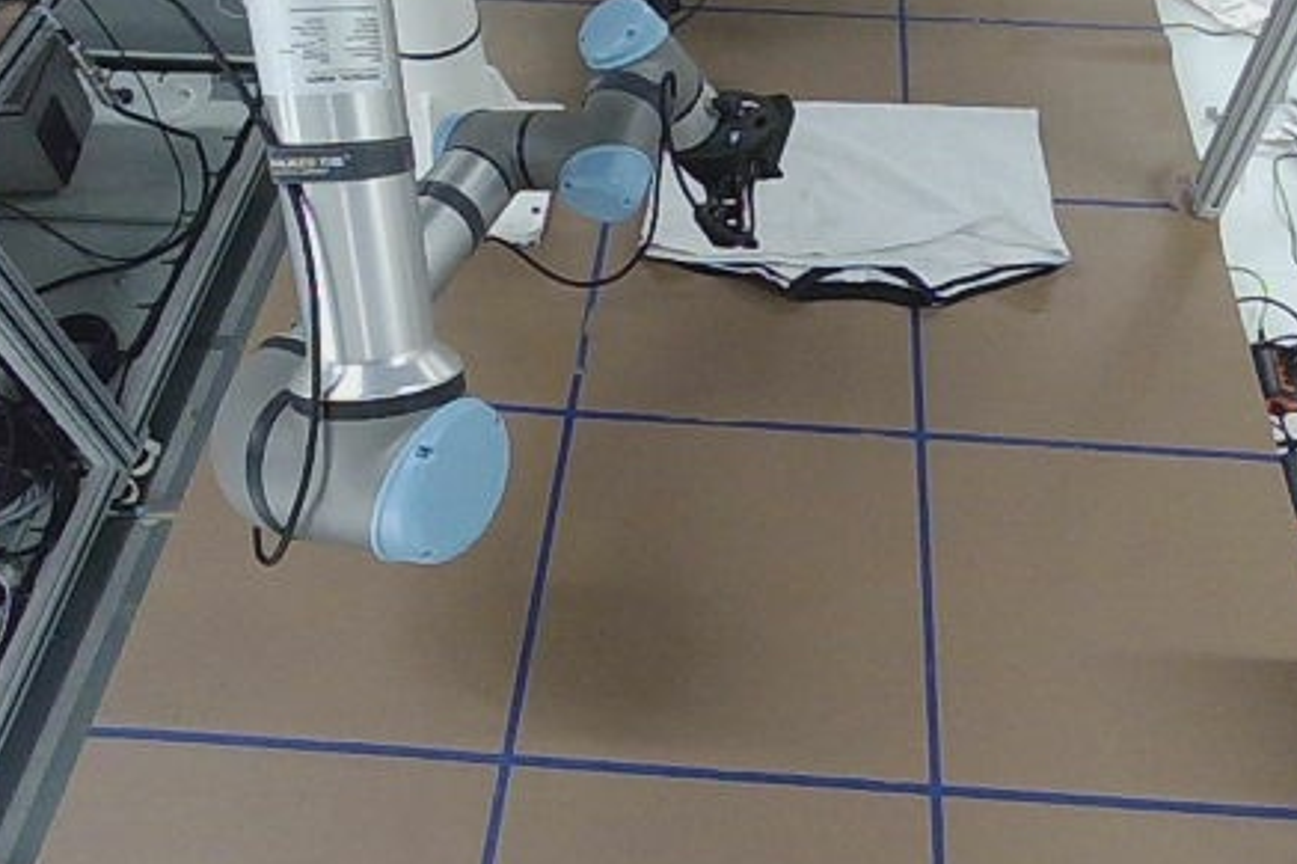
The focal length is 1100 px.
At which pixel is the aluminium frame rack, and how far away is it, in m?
(13, 336), 1.797 m
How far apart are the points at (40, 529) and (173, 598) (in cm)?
110.3
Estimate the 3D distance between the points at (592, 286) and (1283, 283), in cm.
94.9
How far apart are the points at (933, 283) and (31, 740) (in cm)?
169.9
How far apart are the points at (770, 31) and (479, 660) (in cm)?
109.0
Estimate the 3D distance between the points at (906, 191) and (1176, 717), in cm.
74.9
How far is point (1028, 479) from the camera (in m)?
1.205
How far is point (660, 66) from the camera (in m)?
0.999
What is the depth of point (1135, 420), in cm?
125.6
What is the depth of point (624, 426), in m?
1.242
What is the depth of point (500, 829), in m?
0.985
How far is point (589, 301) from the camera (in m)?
1.357
